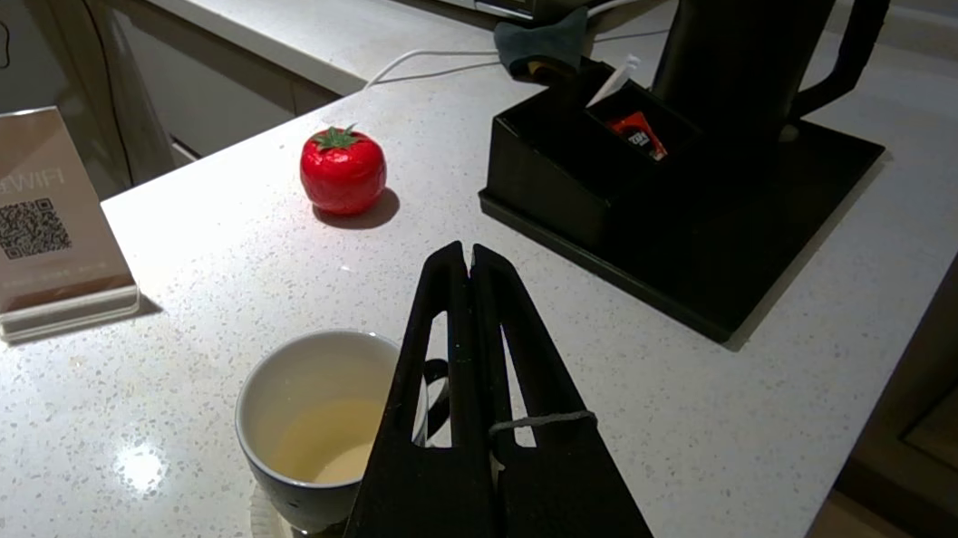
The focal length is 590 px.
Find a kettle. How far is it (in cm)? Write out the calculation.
Pixel: (756, 5)
Opposite edges: (662, 56), (869, 56)
Size in the image = 869 - 662 = 207 px
True size ~ 17.6 cm
Distance from the camera = focal length * true size / size in the image = 590 * 17.6 / 207 = 50.2 cm
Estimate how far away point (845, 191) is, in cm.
53.4
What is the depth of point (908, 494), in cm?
105.6
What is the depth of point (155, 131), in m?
1.440
